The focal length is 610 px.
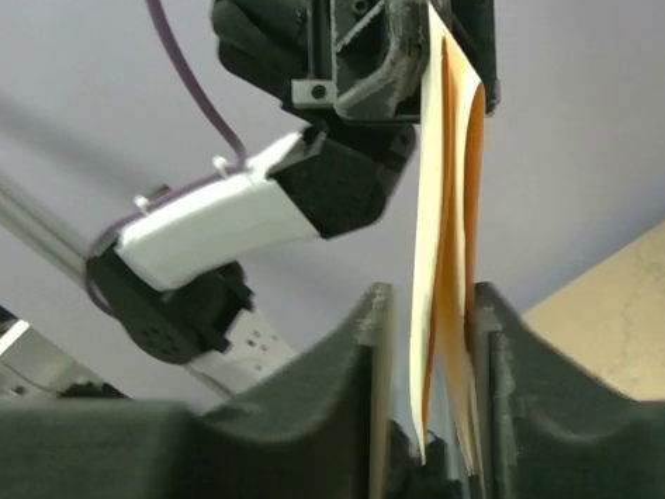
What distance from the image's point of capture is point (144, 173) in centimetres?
85.1

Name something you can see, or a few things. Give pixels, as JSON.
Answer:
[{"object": "letter", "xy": [446, 191]}]

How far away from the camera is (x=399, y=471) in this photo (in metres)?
0.677

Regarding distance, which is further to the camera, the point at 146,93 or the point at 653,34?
the point at 146,93

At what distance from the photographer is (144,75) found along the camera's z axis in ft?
2.579

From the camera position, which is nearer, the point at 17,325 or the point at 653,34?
the point at 653,34

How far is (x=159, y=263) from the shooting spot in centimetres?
49.0

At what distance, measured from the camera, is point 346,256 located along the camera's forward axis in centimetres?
88.2

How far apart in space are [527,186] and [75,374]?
104.2 cm

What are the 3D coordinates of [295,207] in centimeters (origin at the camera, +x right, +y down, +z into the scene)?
(-2.2, -2.7, 40.2)

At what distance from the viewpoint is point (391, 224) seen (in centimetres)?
84.8

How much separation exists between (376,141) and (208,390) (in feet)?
2.623

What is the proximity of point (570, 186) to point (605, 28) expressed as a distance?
0.686ft

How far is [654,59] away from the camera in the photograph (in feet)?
2.280

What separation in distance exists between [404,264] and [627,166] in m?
0.339

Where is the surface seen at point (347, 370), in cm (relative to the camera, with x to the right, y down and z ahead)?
(0.3, 2.0, 10.3)

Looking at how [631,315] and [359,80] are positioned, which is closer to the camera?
[359,80]

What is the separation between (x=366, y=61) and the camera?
0.220 metres
